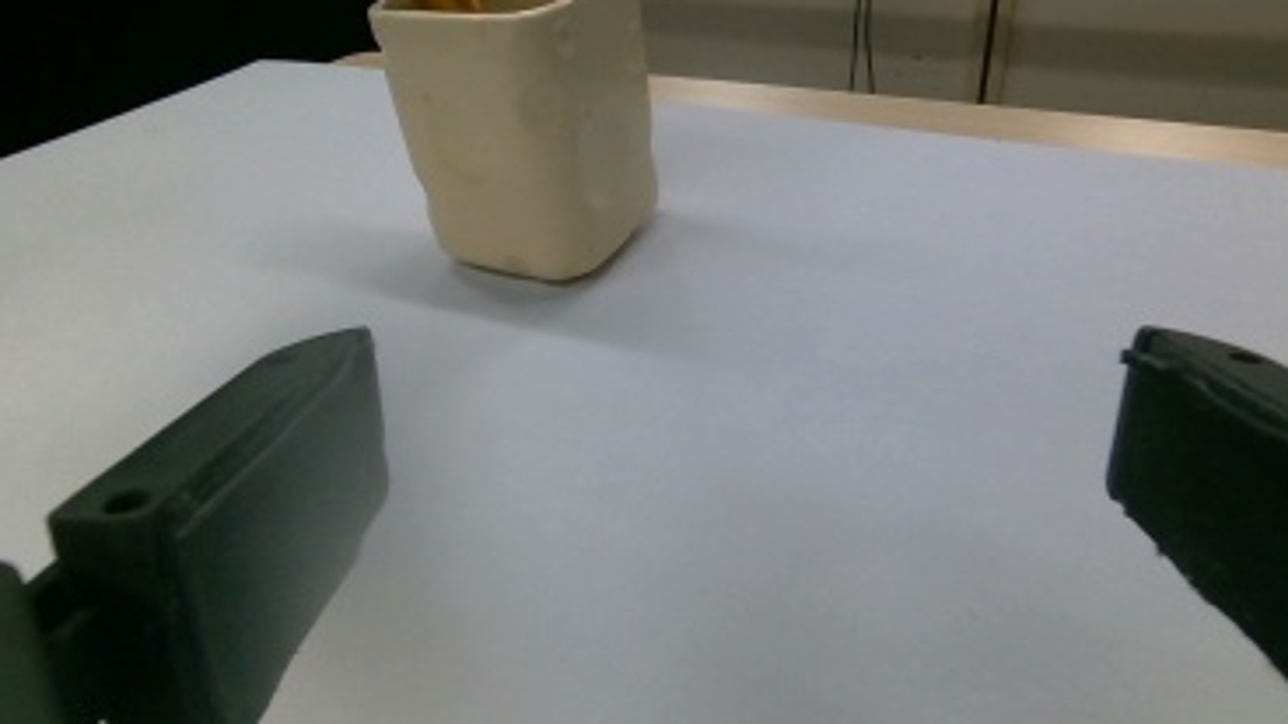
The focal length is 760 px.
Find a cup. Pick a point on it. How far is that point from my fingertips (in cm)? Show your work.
Where the fingertips would meet: pixel (737, 347), depth ≈ 11.2 cm
Cup: pixel (523, 110), depth ≈ 26.2 cm
Ahead = object depth - fingertip depth = 26.2 - 11.2 = 15.0 cm
Right of the fingertips ≈ -6.2 cm
Down from the fingertips ≈ -7.3 cm
Distance = √(ahead² + right² + down²) = √(15.0² + (-6.2)² + (-7.3)²) = 17.8 cm
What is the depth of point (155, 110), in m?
0.554
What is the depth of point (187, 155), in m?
0.471
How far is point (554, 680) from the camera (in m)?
0.174
